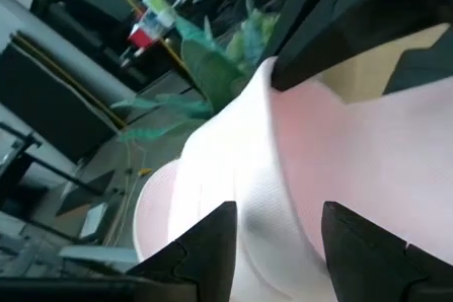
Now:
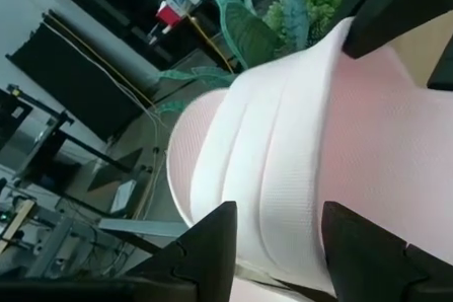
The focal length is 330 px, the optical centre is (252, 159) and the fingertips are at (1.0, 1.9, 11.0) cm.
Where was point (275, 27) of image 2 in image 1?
[235, 58]
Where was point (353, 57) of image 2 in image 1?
[280, 90]
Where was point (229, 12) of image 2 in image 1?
[186, 48]
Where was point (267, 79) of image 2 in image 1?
[219, 119]
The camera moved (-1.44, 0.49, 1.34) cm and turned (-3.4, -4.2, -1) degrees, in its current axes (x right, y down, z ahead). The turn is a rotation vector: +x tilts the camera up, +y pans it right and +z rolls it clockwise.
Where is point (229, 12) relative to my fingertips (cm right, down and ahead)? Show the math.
In image 1: (186, 48)
Lens distortion: small
With the camera's turn undone = (186, 48) rotated by (3.4, 4.2, 1) degrees = (212, 26)
Shift in x = 212 - 229 = -17 px
Pixels from centre = 212 - 252 = -40 px
Depth = (focal length * move right - pixels from centre * move ahead) / shift = (330 * (-1.44) - (-40) * 1.34) / (-17) = (-475.2 - (-53.6)) / (-17) = -421.6 / (-17) = 24.8 cm
Right of the camera = (x - centre x) * depth / focal length = (229 - 252) * 24.8 / 330 = -1.7 cm
Down from the camera = (y - centre y) * depth / focal length = (12 - 159) * 24.8 / 330 = -11.0 cm
Offset = (right, down, depth) - fingertips = (-1.7, -11.0, 24.8) - (1.0, 1.9, 11.0) = (-2.7, -12.9, 13.8) cm
Between the fingers? no
